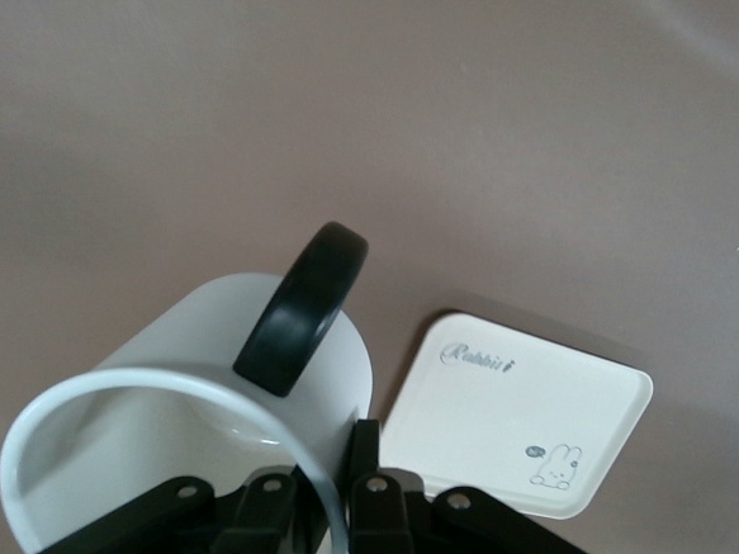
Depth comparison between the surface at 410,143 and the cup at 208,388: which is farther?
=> the surface at 410,143
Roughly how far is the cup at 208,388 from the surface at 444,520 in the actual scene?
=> ~6.0 centimeters
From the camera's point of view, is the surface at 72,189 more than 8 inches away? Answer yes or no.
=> yes
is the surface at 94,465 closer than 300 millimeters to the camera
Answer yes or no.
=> yes
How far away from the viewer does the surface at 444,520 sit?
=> ~10.6 centimeters
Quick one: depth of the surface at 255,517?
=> ~10.0 centimeters
